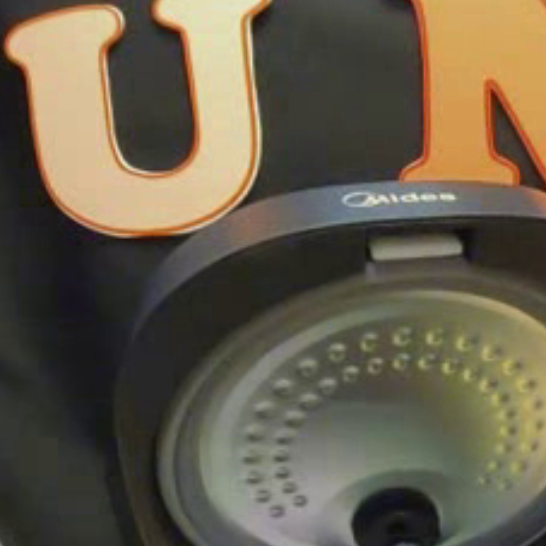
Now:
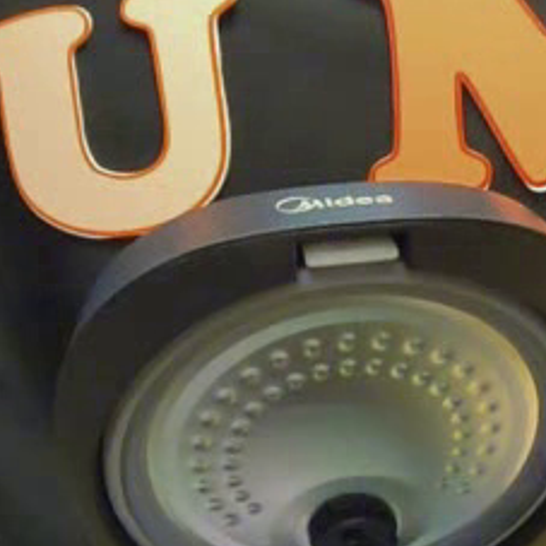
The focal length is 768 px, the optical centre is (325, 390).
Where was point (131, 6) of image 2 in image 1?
[164, 5]
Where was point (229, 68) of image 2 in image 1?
[261, 70]
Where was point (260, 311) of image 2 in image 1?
[322, 303]
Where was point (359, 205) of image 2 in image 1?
[422, 202]
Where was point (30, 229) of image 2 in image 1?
[56, 227]
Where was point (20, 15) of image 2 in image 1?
[52, 12]
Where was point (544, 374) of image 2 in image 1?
out of view
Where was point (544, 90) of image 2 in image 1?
out of view
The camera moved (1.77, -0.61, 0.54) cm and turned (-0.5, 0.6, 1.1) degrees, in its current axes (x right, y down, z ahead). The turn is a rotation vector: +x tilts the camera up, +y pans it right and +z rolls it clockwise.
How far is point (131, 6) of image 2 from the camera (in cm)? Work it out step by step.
Same point in image 1: (164, 5)
Lens distortion: too large to triangulate
Depth by eye ≈ 67.4 cm
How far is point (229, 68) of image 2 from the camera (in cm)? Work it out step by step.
Same point in image 1: (261, 70)
Lens distortion: too large to triangulate
Depth by eye ≈ 68.5 cm
